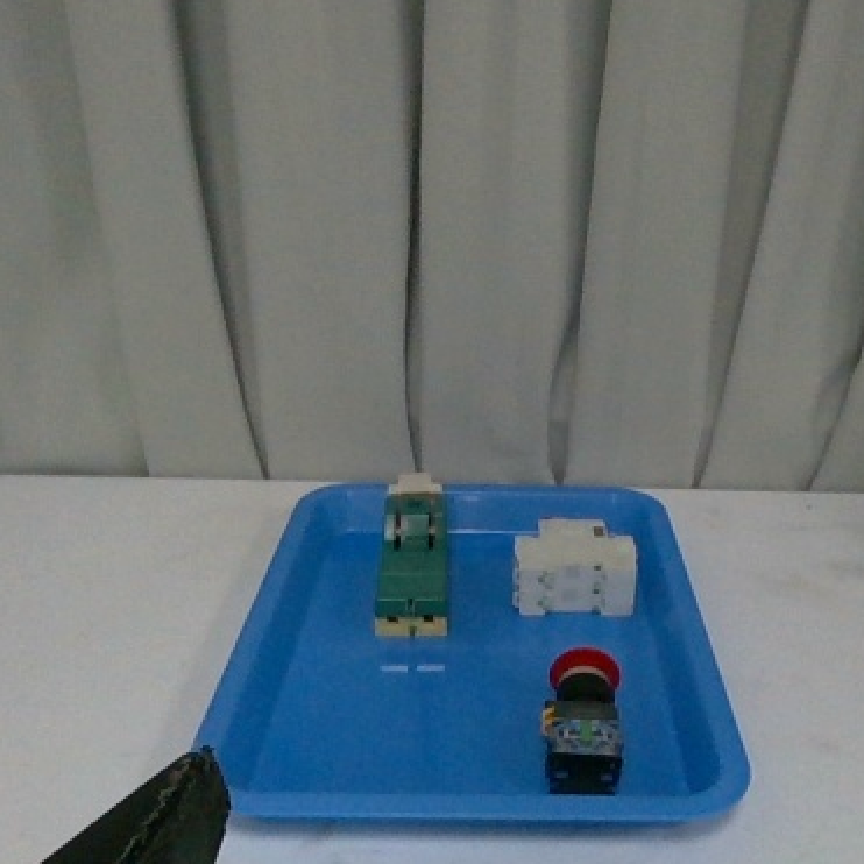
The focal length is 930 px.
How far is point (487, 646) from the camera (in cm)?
57.6
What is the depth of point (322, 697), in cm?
52.9
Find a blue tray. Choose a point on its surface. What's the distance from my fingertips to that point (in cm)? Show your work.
Where the fingertips would meet: at (583, 761), depth ≈ 10.2 cm
Blue tray: at (334, 720), depth ≈ 51.3 cm
Ahead = object depth − fingertip depth = 51.3 − 10.2 = 41.1 cm
Right of the fingertips ≈ -10.1 cm
Down from the fingertips ≈ 6.4 cm
Straight-line distance = √(ahead² + right² + down²) = √(41.1² + (-10.1)² + 6.4²) = 42.8 cm
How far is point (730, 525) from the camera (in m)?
0.718
